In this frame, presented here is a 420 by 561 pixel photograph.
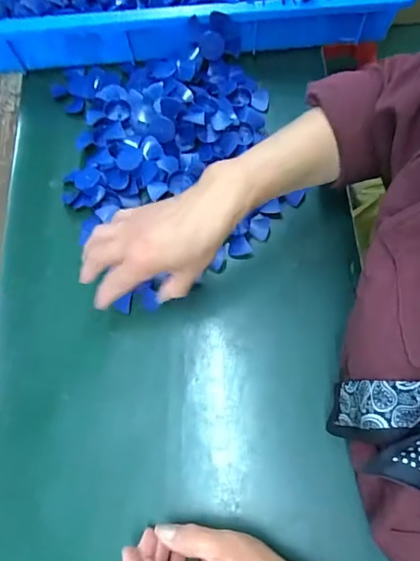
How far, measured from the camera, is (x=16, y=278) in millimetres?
501

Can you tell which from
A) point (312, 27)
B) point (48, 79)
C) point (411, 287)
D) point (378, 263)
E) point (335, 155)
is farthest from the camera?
point (48, 79)

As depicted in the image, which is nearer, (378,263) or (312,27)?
(378,263)

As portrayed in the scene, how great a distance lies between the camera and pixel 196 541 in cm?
35.5

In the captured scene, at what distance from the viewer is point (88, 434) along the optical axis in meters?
0.442

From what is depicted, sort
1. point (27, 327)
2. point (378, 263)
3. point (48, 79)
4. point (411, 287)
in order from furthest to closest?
point (48, 79), point (27, 327), point (378, 263), point (411, 287)

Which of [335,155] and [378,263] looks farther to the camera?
[335,155]

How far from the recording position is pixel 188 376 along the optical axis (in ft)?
1.483

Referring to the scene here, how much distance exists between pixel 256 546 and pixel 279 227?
0.320 m

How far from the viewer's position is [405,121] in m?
0.327

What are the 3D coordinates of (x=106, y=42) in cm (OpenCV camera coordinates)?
(-12.5, -29.7, 55.4)

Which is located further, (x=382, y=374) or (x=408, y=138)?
(x=408, y=138)

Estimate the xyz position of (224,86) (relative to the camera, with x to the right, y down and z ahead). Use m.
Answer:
(0.023, -0.252, 0.559)

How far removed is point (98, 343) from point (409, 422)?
342 millimetres

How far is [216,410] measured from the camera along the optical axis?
434 millimetres

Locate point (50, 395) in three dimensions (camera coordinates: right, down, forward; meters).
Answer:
(-0.155, 0.114, 0.451)

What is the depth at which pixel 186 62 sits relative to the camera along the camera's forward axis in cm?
55.2

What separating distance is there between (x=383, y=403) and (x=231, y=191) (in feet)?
0.680

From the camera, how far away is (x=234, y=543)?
1.136 feet

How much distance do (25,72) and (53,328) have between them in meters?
0.346

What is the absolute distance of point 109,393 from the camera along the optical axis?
0.467 metres

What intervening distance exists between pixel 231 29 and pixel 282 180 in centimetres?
27.1

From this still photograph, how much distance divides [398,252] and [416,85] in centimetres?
14.2
